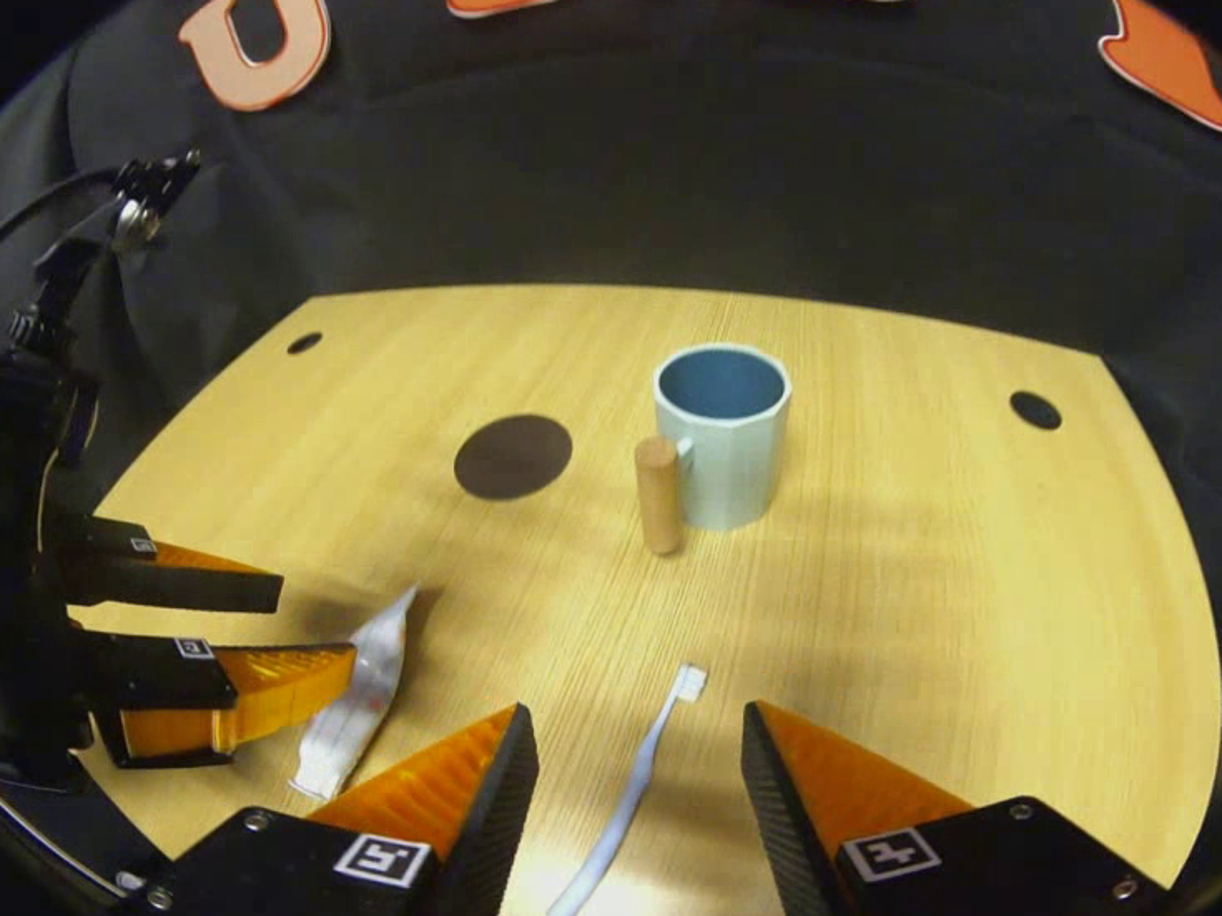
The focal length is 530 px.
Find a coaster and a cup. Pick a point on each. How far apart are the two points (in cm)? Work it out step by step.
Coaster: at (512, 456), depth ≈ 37.8 cm
Cup: at (724, 431), depth ≈ 25.0 cm
Gap across the image ≈ 12.9 cm
Depth gap = 37.8 - 25.0 = 12.8 cm
Total distance = sqrt(gap across the image^2 + depth gap^2) = sqrt(12.9^2 + 12.8^2) = 18.2 cm
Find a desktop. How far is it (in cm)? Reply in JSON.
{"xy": [976, 592], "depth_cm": 26.7}
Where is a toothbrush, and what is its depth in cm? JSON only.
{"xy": [630, 792], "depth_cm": 21.4}
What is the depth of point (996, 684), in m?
0.23
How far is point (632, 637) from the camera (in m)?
0.28
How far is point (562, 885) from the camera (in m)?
0.18
